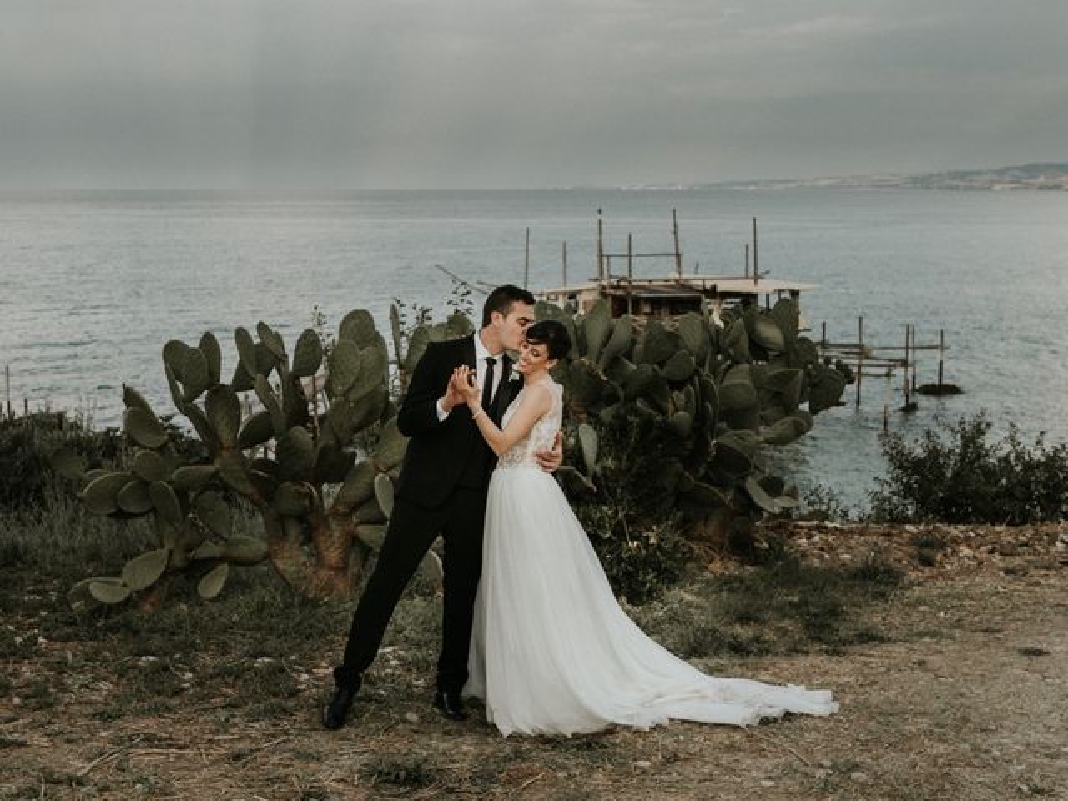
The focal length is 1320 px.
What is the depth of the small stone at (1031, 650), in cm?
719.3
